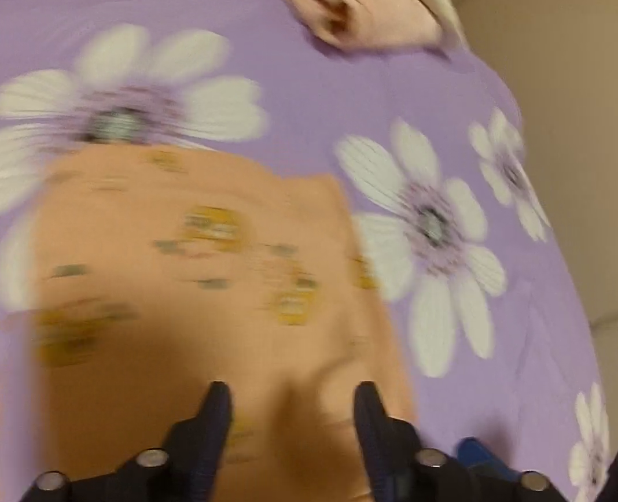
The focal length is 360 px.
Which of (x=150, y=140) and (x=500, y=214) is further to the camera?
(x=500, y=214)

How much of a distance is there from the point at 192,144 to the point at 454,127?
37.6 centimetres

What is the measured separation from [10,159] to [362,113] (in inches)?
12.26

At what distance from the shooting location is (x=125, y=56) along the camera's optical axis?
0.247 metres

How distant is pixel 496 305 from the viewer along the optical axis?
33.4 cm

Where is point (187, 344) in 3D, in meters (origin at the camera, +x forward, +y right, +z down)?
(0.155, -0.057, 0.043)

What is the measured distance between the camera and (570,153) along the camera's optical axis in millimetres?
795

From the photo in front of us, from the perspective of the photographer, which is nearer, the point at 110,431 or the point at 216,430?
the point at 216,430

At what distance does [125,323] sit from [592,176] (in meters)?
1.080

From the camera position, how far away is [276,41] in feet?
1.046

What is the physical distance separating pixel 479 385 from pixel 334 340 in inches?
6.49

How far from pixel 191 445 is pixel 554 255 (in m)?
0.597

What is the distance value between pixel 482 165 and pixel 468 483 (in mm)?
513

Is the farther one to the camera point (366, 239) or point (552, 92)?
point (552, 92)

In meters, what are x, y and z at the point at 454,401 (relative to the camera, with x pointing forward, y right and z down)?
(0.244, 0.115, 0.113)

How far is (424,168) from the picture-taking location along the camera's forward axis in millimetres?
375

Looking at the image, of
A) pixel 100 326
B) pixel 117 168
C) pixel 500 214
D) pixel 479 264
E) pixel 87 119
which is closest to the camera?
pixel 100 326

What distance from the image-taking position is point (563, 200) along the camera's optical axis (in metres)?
0.824

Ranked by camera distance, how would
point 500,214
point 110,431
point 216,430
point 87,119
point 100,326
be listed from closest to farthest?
point 216,430 < point 110,431 < point 100,326 < point 87,119 < point 500,214

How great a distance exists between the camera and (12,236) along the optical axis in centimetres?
15.3

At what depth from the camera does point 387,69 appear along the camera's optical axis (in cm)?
38.8

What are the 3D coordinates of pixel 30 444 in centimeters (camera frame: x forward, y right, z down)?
(11.0, -13.0, 8.4)

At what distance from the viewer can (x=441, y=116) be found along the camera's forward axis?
44.1cm
